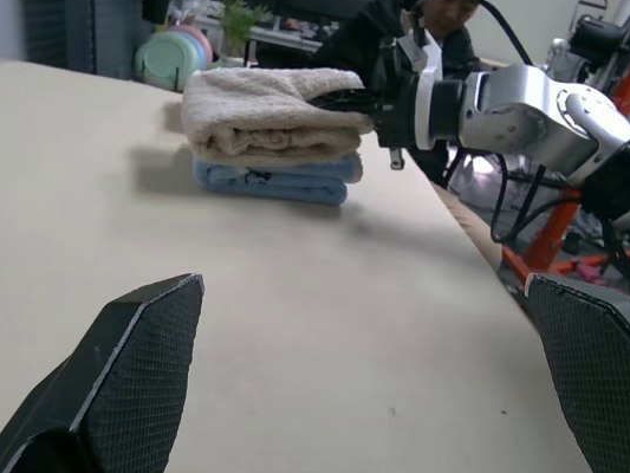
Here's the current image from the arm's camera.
Based on this photo, what's the distance between the point at <144, 291> and the point at <207, 85> in metres? Leave out the unit.
Answer: 0.393
How far apart, point to point, are the point at <234, 352> and the point at <355, 341> in metres? Leave out the unit.
Answer: 0.068
How far does the camera sit from the point at <355, 341> in metres? Leave out the unit.
Answer: 0.255
Checking: how far is the point at <144, 291> from my camera right now in metres? Leave out the unit.
Answer: 0.084
Compute the norm of the vector from the point at <380, 208> to the point at <315, 425>. Give it in metres. Leave out the unit.
Answer: 0.280
What's the z-distance of the point at <207, 85> from the camera in metres? Leave out the unit.
Answer: 0.440
